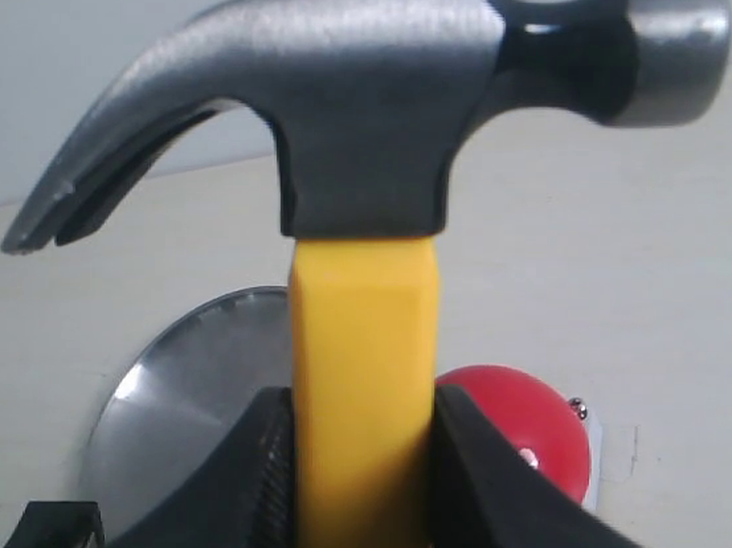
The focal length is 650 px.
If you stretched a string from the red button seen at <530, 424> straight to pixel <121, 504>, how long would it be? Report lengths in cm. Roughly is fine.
28
